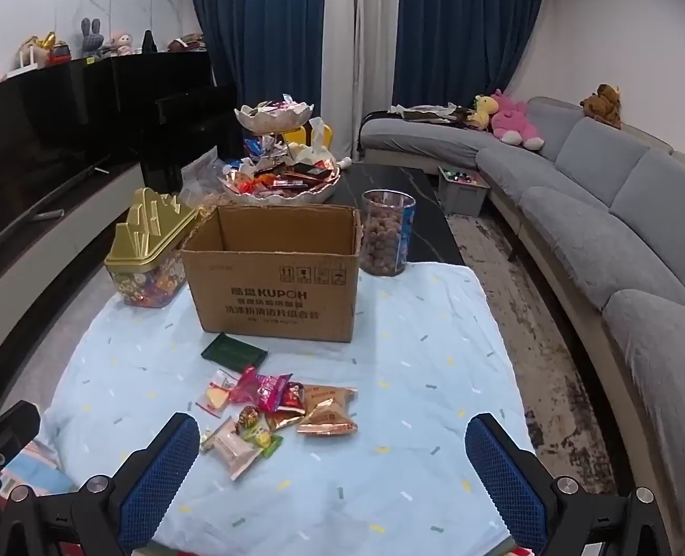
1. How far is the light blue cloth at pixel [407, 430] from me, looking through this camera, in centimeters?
approximately 35.5 centimeters
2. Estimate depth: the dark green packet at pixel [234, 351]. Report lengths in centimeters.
approximately 44.0 centimeters
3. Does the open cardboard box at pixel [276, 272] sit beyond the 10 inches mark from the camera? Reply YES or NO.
YES
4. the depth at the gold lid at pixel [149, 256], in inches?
approximately 18.6 inches
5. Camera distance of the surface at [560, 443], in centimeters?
approximately 70.3 centimeters
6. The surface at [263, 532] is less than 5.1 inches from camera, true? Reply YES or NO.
NO
